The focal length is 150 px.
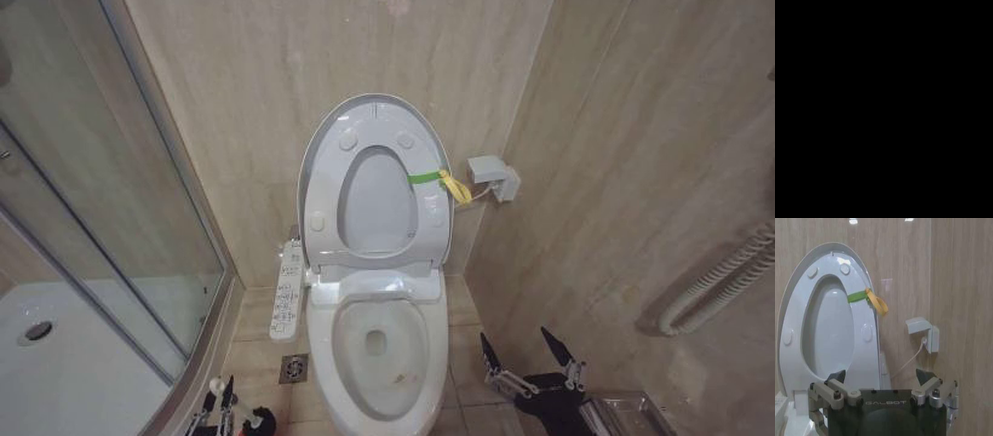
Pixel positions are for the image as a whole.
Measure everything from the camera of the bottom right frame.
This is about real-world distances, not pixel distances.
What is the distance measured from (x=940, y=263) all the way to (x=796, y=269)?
630mm

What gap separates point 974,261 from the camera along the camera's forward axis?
46.0cm

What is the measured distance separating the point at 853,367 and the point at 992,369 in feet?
1.346

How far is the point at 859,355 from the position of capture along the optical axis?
0.507 m

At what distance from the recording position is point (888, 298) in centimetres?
85.9

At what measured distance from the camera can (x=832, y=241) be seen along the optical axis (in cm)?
79.9

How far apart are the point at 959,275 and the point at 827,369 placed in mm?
569

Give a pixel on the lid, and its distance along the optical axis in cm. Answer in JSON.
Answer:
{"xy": [829, 331], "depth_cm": 58.1}

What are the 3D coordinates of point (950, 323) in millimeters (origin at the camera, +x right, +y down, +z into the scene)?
(271, -10, 611)

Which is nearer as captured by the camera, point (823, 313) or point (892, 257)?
point (823, 313)

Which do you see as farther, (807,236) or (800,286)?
(807,236)

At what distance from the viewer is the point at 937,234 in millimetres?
731

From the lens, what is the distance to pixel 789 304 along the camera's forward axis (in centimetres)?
53.2

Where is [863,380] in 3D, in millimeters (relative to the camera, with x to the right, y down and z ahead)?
(-74, 145, 522)

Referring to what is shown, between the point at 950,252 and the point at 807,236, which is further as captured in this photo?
the point at 807,236

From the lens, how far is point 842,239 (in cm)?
80.0

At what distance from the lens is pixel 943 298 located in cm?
68.2

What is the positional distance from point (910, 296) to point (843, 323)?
43.9 cm
